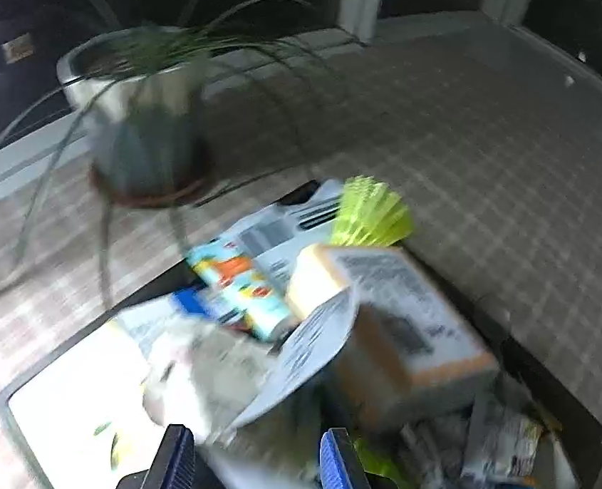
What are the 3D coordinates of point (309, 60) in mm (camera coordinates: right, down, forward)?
(20, -304, 677)

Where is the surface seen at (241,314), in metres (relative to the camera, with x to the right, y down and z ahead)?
(-0.036, 0.043, 0.266)

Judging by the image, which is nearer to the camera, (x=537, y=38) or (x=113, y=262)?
(x=113, y=262)

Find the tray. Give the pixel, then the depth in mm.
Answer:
(590, 442), 268 mm

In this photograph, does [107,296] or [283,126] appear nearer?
[107,296]

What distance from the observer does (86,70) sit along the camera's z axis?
1.161 ft

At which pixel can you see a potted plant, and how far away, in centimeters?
(144, 121), 36.0 centimeters

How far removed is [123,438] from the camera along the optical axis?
0.22 m

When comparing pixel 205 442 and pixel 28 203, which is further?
pixel 28 203

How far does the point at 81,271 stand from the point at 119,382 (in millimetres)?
162

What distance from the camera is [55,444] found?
8.40 inches

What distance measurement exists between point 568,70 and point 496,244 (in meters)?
0.89

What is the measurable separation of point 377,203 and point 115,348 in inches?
8.26

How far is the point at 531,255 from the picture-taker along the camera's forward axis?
45.7 centimetres

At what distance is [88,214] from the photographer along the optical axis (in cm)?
40.7

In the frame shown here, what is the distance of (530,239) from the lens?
0.47 metres

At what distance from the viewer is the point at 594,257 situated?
480 millimetres

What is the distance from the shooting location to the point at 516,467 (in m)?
0.22

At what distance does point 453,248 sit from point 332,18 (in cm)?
53.5
